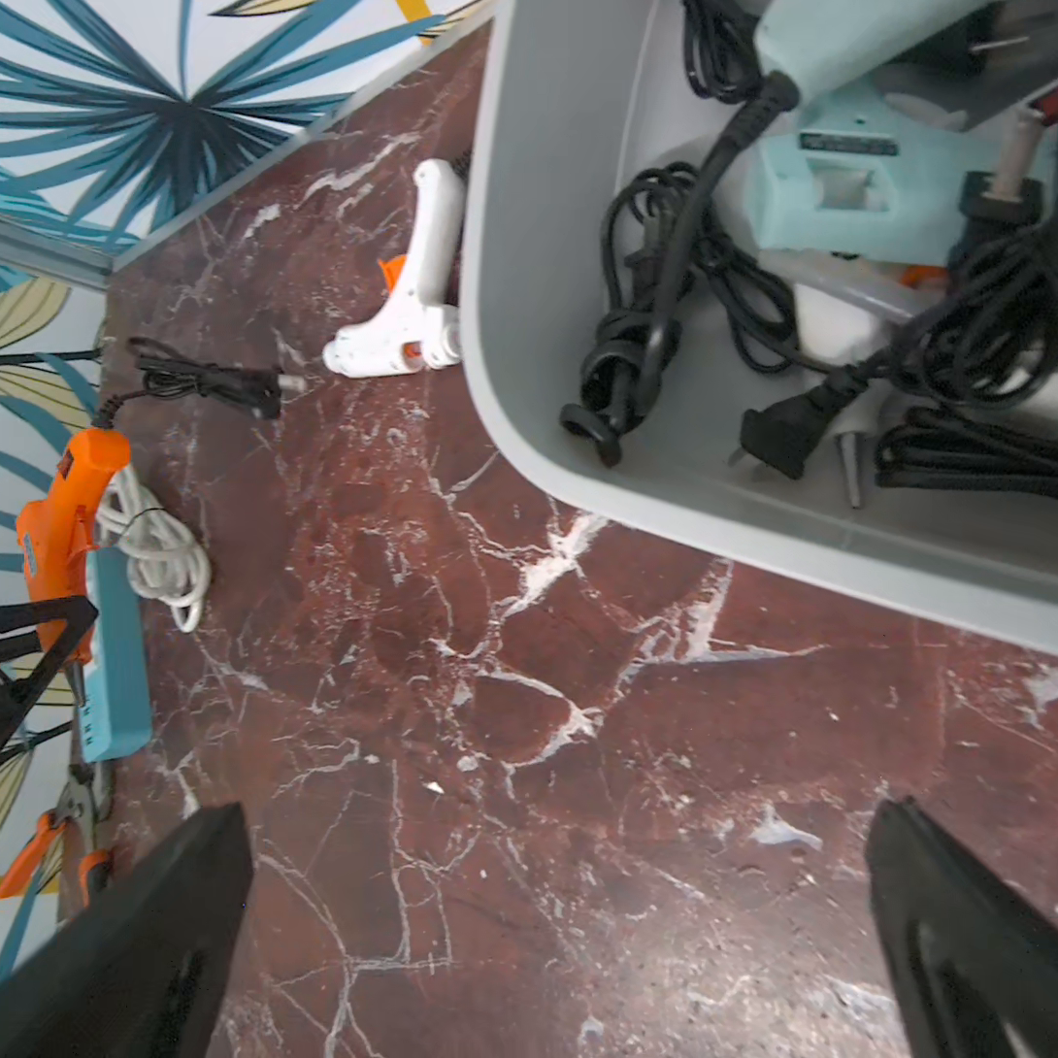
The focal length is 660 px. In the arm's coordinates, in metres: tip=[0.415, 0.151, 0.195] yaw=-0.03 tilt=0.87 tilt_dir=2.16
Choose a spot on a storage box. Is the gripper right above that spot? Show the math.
Storage box: at (545, 144)
Going straight down, the gripper lands at: (834, 708)
Gap right in the image ≈ -0.077 m
Gap up in the image ≈ 0.204 m
Image right, in the arm's axes = (cos(yaw), sin(yaw)) = (cos(-0.03), sin(-0.03)) = (1.000, -0.030)
Image up, in the arm's axes = (-sin(yaw), cos(yaw)) = (0.030, 1.000)
Move = gap right · image right + gap up · image up = -0.077 · (1.000, -0.030) + 0.204 · (0.030, 1.000) = (-0.071, 0.206) m
Goal = tip + move = (0.415, 0.151) + (-0.071, 0.206) = (0.344, 0.357) m
Distance to move = √((-0.071)² + 0.206²) = 0.218 m
Lined up (within 0.02 m)? 0.218 ≥ 0.02, so no
